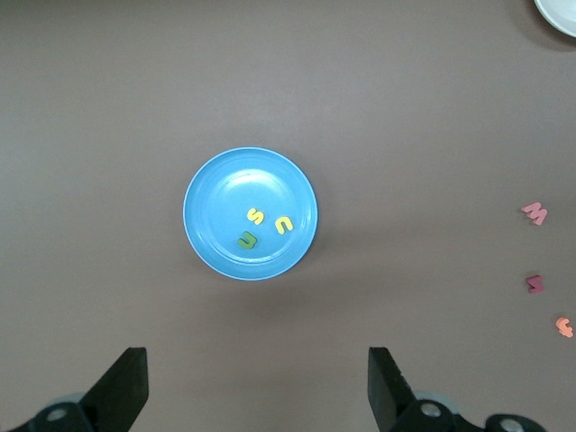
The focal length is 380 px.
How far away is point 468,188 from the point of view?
564mm

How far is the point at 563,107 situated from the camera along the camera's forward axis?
54.6 centimetres

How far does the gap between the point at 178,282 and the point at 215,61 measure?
1.124 ft

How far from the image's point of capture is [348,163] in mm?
563

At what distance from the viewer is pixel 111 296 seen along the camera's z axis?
1.965 feet

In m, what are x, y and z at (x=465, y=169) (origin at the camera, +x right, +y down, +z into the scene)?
(0.264, -0.070, 0.560)

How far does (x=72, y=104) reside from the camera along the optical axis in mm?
560

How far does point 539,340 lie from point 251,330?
0.456m

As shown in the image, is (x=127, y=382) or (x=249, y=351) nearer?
(x=127, y=382)

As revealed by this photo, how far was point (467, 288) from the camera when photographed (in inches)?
22.99

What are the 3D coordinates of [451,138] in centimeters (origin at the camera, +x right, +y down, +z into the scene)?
(24.2, -11.4, 55.5)

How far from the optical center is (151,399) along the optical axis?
62.1 centimetres

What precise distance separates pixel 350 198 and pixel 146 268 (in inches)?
13.34

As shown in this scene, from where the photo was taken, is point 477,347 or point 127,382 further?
point 477,347

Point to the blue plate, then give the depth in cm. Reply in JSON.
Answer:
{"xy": [212, 256], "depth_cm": 56.9}

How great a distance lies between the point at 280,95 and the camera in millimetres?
552

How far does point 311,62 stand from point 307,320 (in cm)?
39.2
